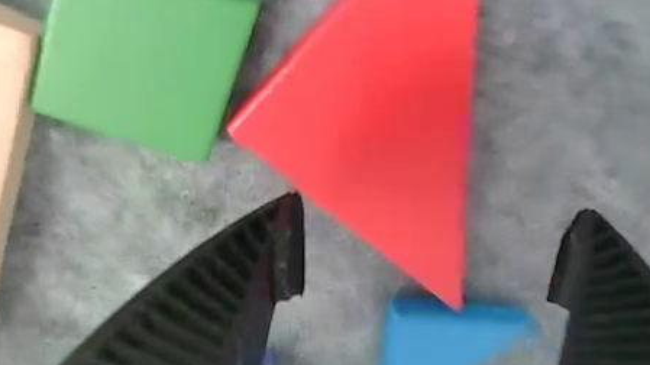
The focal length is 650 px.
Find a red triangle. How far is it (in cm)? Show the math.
Position in the image: (390, 93)
Opposite edges: (275, 69), (475, 82)
Size in pixels = √((475 − 275)² + (82 − 69)²) = 200 px
Real size ≈ 3.8 cm
Depth = focal length × real size / size in pixels = 650 × 3.8 / 200 = 12.3 cm
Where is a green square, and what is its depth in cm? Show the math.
Position in the image: (139, 47)
Opposite edges: (46, 16), (235, 78)
Size in pixels = √((235 − 46)² + (78 − 16)²) = 199 px
Real size ≈ 3.5 cm
Depth = focal length × real size / size in pixels = 650 × 3.5 / 199 = 11.4 cm
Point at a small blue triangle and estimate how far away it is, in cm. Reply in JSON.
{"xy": [440, 348], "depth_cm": 14.9}
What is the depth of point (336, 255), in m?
0.144
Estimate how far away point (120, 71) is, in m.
0.124
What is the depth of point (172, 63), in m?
0.123
